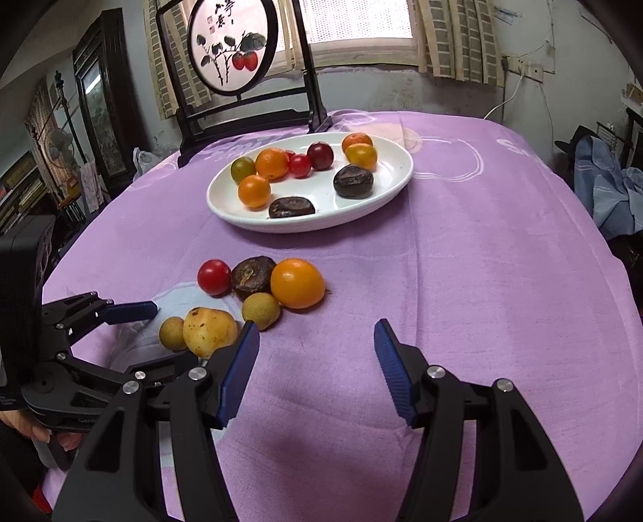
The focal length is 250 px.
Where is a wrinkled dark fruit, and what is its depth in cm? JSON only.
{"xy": [353, 182], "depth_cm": 24.6}
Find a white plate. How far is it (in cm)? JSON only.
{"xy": [394, 171], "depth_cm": 28.3}
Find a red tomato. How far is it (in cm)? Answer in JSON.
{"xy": [213, 278], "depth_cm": 18.6}
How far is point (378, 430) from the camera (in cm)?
11.1
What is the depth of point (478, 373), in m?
0.12
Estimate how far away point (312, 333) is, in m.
0.16
